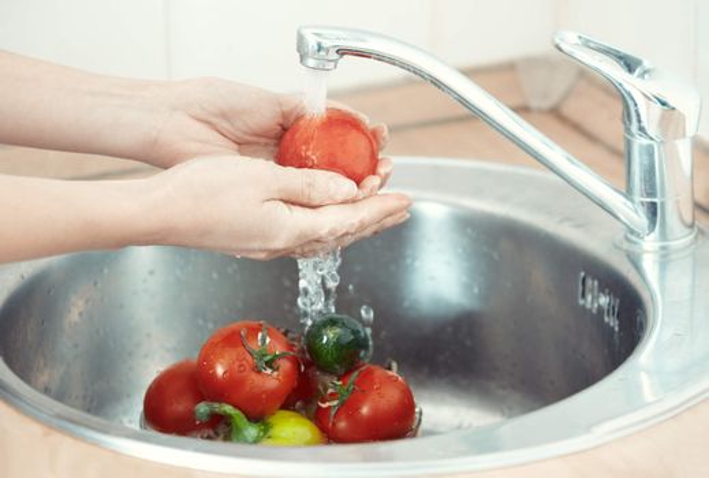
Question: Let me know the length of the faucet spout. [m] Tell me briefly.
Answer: Best guess, 0.27 m.

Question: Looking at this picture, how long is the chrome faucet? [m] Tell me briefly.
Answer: 0.26 m.

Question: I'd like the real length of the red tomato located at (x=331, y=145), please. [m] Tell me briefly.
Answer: Estimated 0.06 m.

